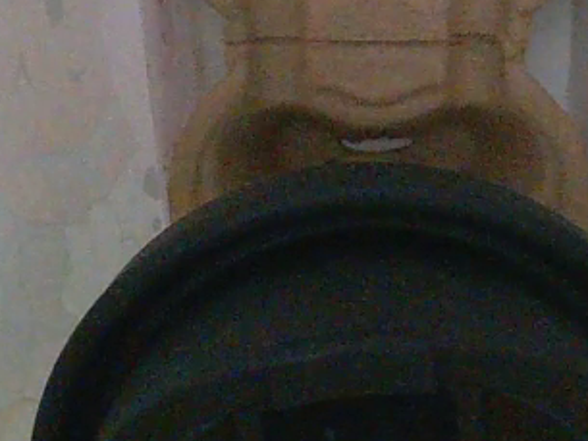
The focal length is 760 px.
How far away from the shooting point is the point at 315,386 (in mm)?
70

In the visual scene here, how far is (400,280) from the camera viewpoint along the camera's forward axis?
7.9 centimetres

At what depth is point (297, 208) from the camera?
0.276ft

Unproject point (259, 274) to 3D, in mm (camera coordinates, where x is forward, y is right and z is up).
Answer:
(86, -4, -6)

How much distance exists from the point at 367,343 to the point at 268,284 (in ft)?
0.056

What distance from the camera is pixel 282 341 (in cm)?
7.3

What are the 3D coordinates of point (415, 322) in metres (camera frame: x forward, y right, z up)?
(0.072, 0.012, -0.010)

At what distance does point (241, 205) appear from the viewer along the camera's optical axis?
86 mm

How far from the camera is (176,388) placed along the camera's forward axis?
0.072 m

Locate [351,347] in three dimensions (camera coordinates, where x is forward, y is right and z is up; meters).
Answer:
(0.070, 0.005, -0.012)

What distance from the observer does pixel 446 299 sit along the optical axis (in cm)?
7.7

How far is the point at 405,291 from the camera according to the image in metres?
0.077

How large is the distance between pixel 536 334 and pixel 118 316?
0.153ft

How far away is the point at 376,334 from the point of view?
71mm
